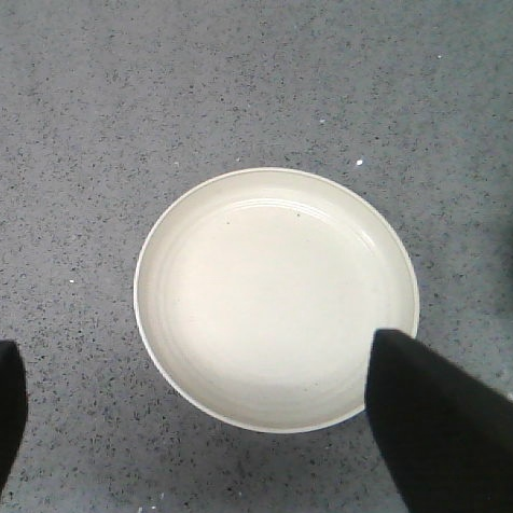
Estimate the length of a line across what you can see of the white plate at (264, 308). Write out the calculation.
Actual size ~ 19.1 cm
Endpoints: (196, 406), (348, 190)
Apparent size = sqrt((348 - 196)**2 + (406 - 190)**2) = 264 px
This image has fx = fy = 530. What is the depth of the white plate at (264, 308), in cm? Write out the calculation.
Distance from the camera = focal length * actual size / apparent size = 530 * 19.1 / 264 = 38.3 cm
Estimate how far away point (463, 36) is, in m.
0.506
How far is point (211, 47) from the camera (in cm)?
51.5
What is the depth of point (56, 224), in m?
0.433
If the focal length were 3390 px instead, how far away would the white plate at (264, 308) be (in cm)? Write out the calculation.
Distance from the camera = focal length * actual size / apparent size = 3390 * 19.1 / 264 = 245.3 cm
